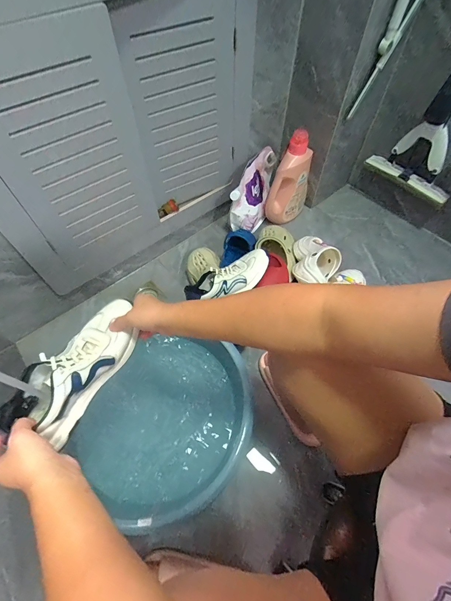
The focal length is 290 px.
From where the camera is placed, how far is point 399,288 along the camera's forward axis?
29.7 centimetres

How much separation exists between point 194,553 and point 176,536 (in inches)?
2.08

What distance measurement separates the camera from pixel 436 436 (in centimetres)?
27.4

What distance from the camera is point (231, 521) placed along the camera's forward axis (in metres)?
0.69

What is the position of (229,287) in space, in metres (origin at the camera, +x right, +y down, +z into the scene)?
(0.012, -0.038, 0.833)

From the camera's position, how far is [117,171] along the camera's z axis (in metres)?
0.77

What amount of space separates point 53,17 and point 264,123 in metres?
0.70

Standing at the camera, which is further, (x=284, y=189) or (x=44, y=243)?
(x=284, y=189)

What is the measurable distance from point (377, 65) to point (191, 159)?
2.082 feet

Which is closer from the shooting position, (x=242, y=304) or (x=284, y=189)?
(x=242, y=304)

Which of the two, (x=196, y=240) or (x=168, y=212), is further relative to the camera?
(x=196, y=240)

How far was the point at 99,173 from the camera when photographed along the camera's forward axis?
2.443ft

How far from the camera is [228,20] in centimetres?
69.2

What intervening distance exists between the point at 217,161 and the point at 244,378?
73.0 centimetres

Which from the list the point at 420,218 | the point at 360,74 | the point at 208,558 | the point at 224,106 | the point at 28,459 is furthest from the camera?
the point at 420,218

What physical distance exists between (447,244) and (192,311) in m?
1.18

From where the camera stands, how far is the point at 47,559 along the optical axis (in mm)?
264

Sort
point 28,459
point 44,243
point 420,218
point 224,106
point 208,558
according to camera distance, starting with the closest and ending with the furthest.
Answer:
point 28,459 → point 208,558 → point 44,243 → point 224,106 → point 420,218

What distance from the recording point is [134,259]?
3.360ft

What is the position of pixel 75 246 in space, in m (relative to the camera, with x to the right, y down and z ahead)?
(-0.426, -0.153, 0.827)

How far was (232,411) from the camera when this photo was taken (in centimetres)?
75.9

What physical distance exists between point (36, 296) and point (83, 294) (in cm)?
13.4

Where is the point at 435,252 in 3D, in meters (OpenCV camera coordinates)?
(0.801, -0.183, 1.125)
